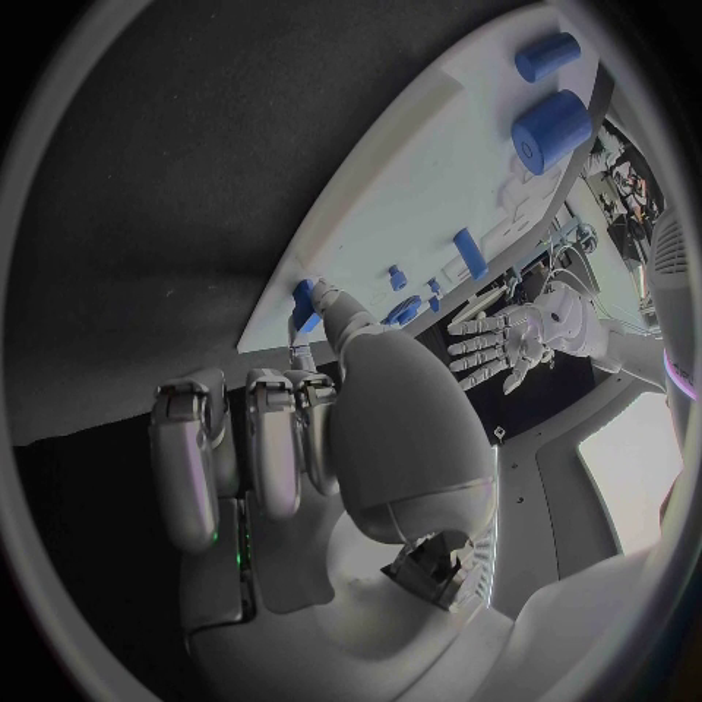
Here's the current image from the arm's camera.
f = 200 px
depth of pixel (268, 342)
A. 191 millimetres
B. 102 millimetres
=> A
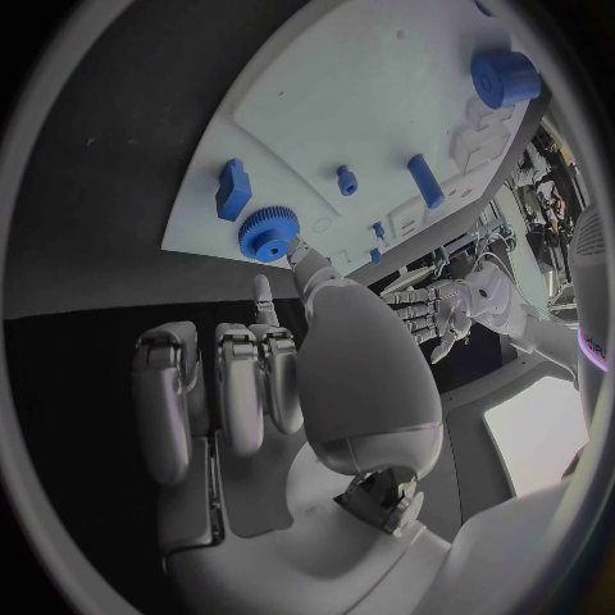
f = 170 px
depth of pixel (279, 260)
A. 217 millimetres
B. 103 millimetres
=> A
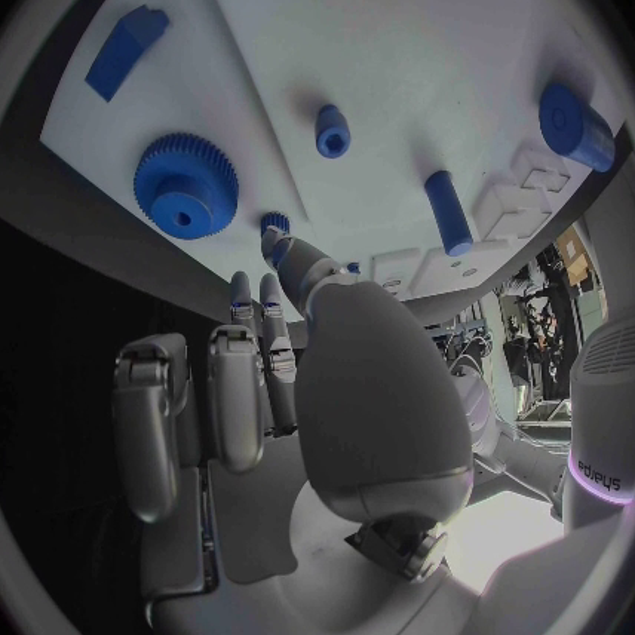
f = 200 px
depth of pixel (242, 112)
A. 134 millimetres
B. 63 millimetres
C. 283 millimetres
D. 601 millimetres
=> B
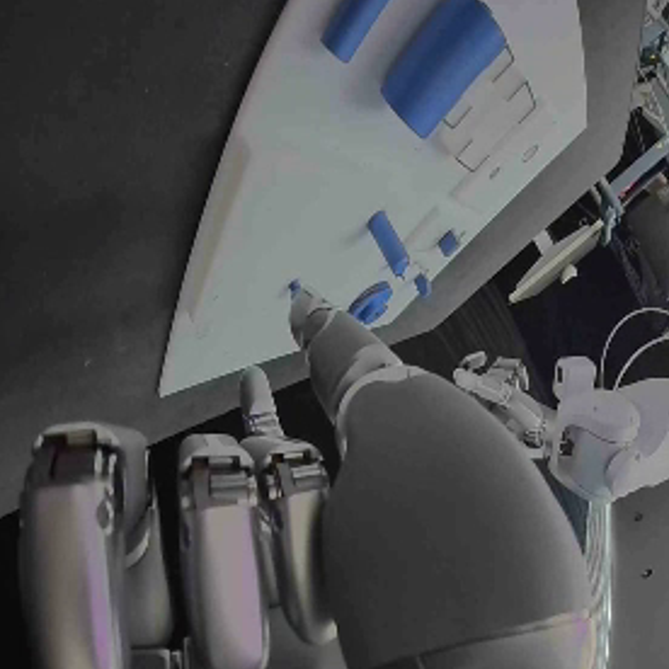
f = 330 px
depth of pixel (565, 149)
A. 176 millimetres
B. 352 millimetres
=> B
